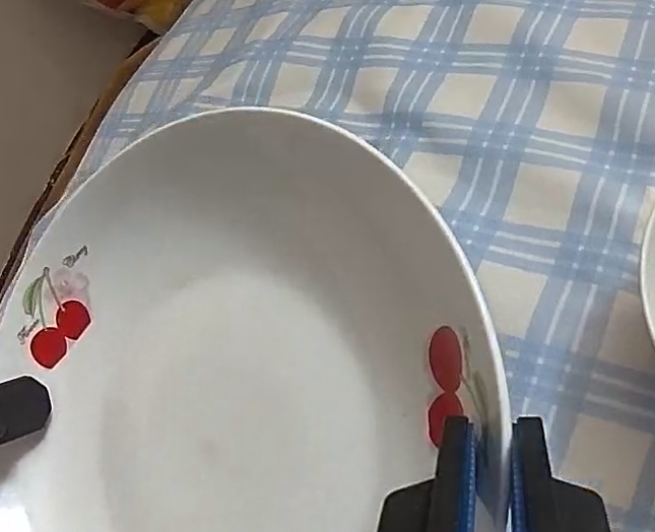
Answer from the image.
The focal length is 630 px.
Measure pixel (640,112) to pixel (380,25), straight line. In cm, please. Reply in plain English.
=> roughly 16.9 cm
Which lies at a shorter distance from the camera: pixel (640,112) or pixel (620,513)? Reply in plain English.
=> That's pixel (620,513).
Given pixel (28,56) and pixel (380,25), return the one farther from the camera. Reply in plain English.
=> Looks like pixel (28,56).
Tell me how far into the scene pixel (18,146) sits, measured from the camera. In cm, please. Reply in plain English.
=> Pixel (18,146) sits about 110.6 cm away.
